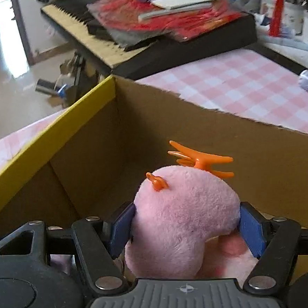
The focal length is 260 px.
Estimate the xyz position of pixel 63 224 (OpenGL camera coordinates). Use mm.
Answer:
(-91, -70, -243)

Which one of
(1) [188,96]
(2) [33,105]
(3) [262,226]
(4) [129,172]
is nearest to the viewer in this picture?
(3) [262,226]

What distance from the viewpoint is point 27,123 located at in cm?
163.6

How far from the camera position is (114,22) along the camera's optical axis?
1.713ft

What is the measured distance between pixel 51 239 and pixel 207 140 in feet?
0.533

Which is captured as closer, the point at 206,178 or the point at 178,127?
the point at 206,178

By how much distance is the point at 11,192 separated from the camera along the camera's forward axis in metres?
0.171

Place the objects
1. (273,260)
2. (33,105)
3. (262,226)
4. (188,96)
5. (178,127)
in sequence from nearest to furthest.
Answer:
(273,260) < (262,226) < (178,127) < (188,96) < (33,105)

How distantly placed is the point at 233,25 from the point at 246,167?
0.396 meters

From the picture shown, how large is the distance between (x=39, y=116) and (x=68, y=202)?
1617 mm

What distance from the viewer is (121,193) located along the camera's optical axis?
28.4 cm

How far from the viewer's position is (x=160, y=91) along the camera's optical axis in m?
0.216

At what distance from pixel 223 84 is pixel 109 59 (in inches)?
8.98

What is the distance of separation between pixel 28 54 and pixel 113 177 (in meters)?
2.404

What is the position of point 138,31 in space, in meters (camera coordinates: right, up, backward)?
(-0.034, 0.236, -0.469)

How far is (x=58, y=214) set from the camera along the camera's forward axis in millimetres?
232

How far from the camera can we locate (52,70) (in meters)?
2.110

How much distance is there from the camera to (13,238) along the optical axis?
3.07 inches

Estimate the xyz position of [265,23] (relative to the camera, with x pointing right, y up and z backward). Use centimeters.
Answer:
(27.3, 32.9, -55.4)

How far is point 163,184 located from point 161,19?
1.550ft

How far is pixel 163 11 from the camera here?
0.516 m

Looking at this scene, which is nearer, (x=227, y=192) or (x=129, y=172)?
(x=227, y=192)

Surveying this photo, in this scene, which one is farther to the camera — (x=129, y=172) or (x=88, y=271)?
(x=129, y=172)
